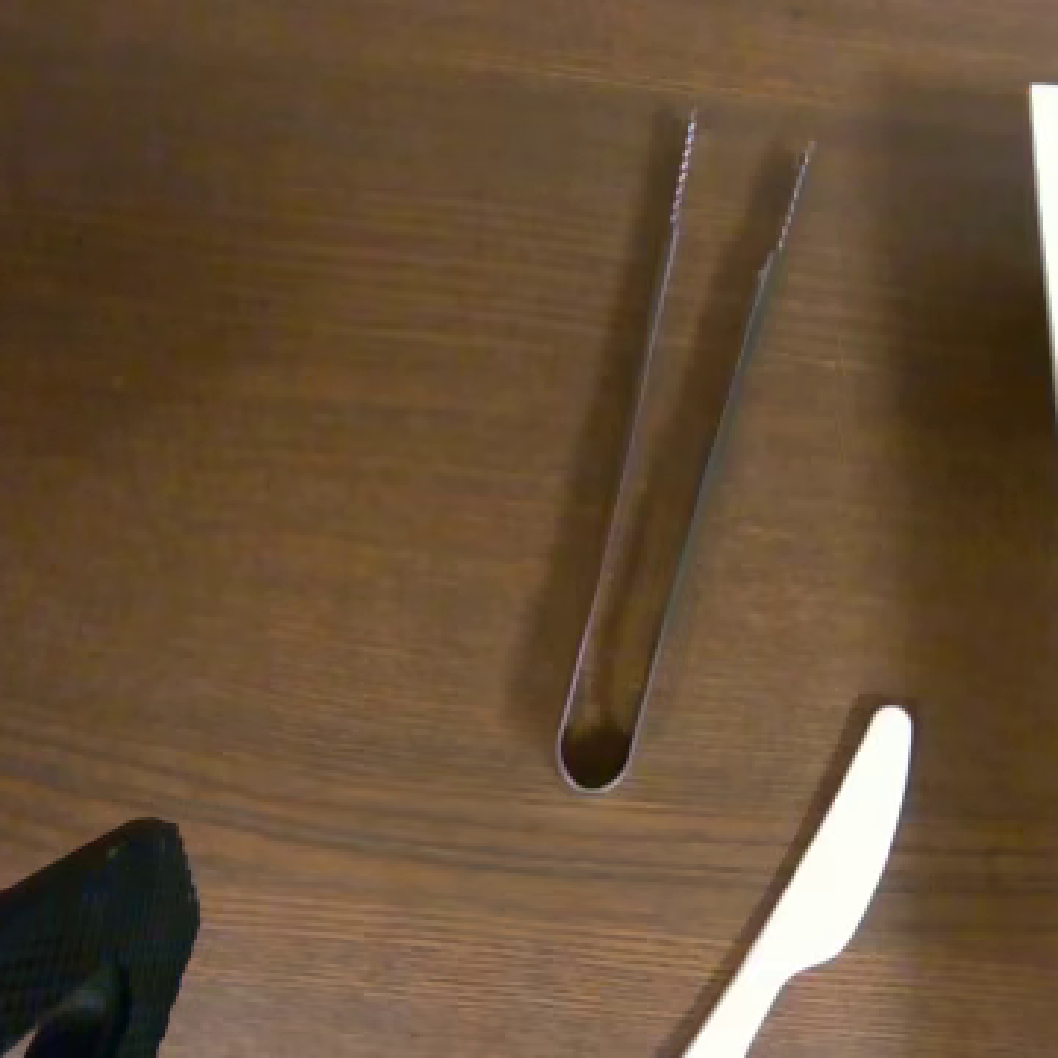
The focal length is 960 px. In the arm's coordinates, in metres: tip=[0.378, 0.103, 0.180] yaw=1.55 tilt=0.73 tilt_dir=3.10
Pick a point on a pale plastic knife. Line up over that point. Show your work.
Pale plastic knife: at (818, 909)
Going straight down, the gripper lands at: (628, 823)
Offset right in the picture ≈ 0.055 m
Offset up in the picture ≈ -0.023 m
Picture right, in the arm's axes = (cos(yaw), sin(yaw)) = (cos(1.55), sin(1.55)) = (0.021, 1.000)
Picture up, in the arm's axes = (-sin(yaw), cos(yaw)) = (-1.000, 0.021)
Move = offset right * picture right + offset up * picture up = 0.055 * (0.021, 1.000) + (-0.023) * (-1.000, 0.021) = (0.024, 0.055) m
Target = tip + move = (0.378, 0.103) + (0.024, 0.055) = (0.402, 0.158) m
Distance to move = sqrt(0.024^2 + 0.055^2) = 0.060 m
Lined up to begin with (within 0.02 m)? 0.060 >= 0.02, so no
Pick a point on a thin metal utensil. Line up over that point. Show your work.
Thin metal utensil: at (609, 762)
Going straight down, the gripper lands at: (628, 823)
Offset right in the picture ≈ -0.006 m
Offset up in the picture ≈ 0.018 m
Picture right, in the arm's axes = (cos(yaw), sin(yaw)) = (cos(1.55), sin(1.55)) = (0.021, 1.000)
Picture up, in the arm's axes = (-sin(yaw), cos(yaw)) = (-1.000, 0.021)
Move = offset right * picture right + offset up * picture up = -0.006 * (0.021, 1.000) + 0.018 * (-1.000, 0.021) = (-0.018, -0.006) m
Target = tip + move = (0.378, 0.103) + (-0.018, -0.006) = (0.360, 0.097) m
Distance to move = sqrt((-0.018)^2 + (-0.006)^2) = 0.019 m
Lined up to begin with (within 0.02 m)? 0.019 < 0.02, so yes
